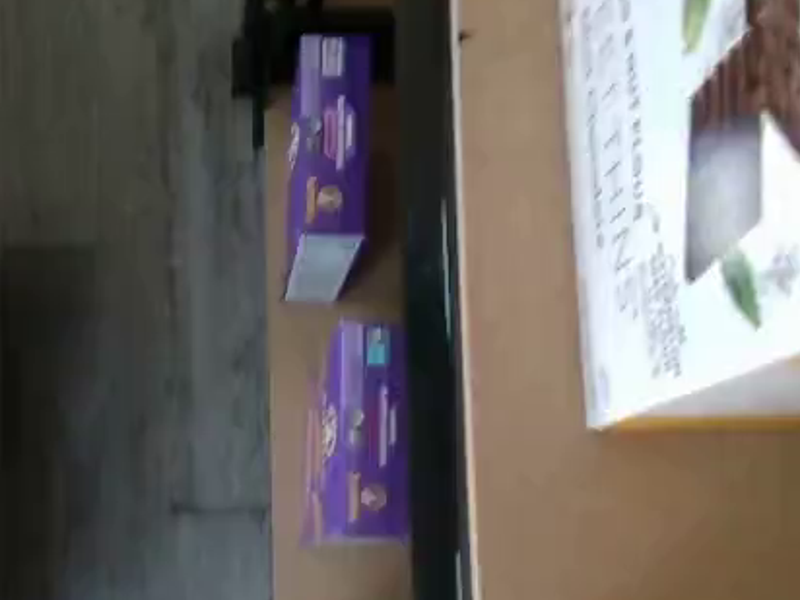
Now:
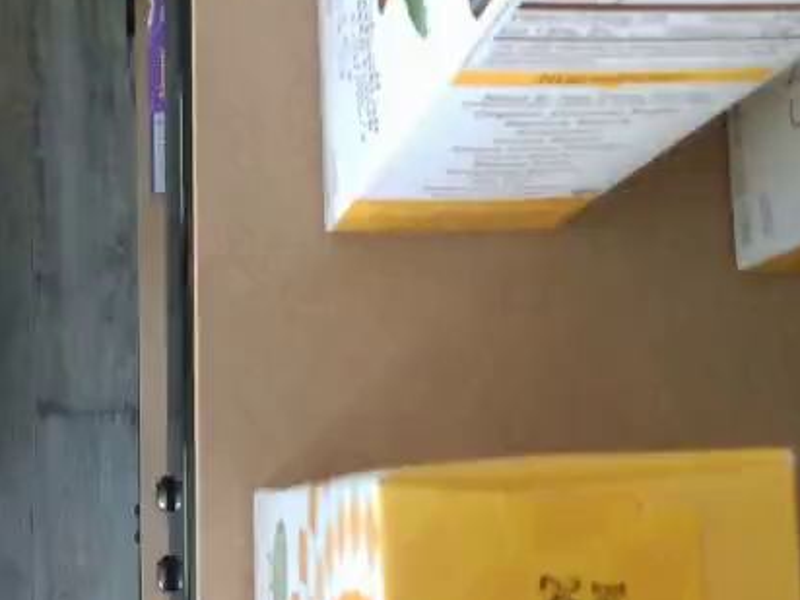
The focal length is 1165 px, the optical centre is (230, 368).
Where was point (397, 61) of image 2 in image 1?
[708, 326]
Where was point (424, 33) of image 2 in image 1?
[756, 324]
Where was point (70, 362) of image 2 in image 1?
[201, 463]
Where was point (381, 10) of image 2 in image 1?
[689, 280]
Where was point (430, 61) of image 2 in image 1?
[759, 343]
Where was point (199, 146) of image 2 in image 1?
[471, 355]
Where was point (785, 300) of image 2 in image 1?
out of view
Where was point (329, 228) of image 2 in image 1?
[592, 426]
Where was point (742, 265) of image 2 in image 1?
out of view
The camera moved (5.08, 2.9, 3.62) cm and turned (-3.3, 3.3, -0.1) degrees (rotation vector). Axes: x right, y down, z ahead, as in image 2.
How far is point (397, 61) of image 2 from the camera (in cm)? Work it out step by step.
Same point in image 1: (708, 326)
Lens distortion: small
Without the rotation = (708, 326) rotated by (3.3, -3.3, 0.1) degrees = (633, 261)
Disparity in x = 633 - 397 = 236 px
Pixels from centre = 633 - 230 = 403 px
Depth = (focal length * move right - pixels from centre * move ahead) / disparity = (1165 * 5.08 - 403 * 3.62) / 236 = (5918.2 - 1458.86) / 236 = 4459.34 / 236 = 18.9 cm
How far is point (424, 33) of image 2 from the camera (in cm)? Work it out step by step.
Same point in image 1: (756, 324)
Lens distortion: small
Without the rotation = (756, 324) rotated by (3.3, -3.3, 0.1) degrees = (679, 259)
Disparity in x = 679 - 424 = 255 px
Pixels from centre = 679 - 230 = 449 px
Depth = (focal length * move right - pixels from centre * move ahead) / disparity = (1165 * 5.08 - 449 * 3.62) / 255 = (5918.2 - 1625.38) / 255 = 4292.82 / 255 = 16.8 cm
